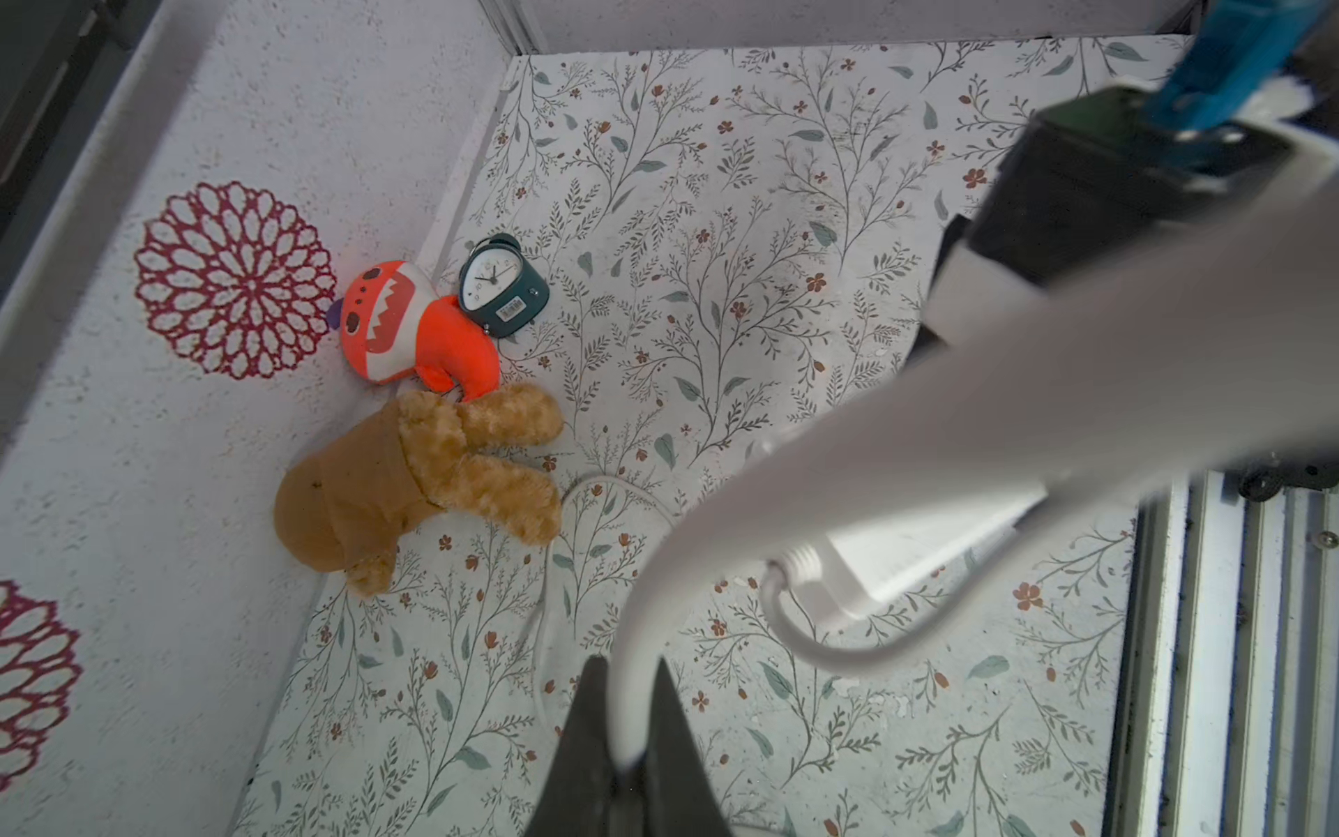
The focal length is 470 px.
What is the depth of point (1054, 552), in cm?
35.5
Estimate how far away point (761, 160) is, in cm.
49.8
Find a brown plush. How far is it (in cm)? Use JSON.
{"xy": [402, 469], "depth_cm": 42.6}
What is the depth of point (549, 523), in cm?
43.9
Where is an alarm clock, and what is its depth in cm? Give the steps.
Pixel: (504, 291)
Endpoints: (473, 249), (522, 325)
Span in pixels = √((522 - 473)² + (325 - 249)²) = 90 px
Real span ≈ 9.7 cm
Depth = focal length · real span / span in pixels = 470 · 9.7 / 90 = 50.7 cm
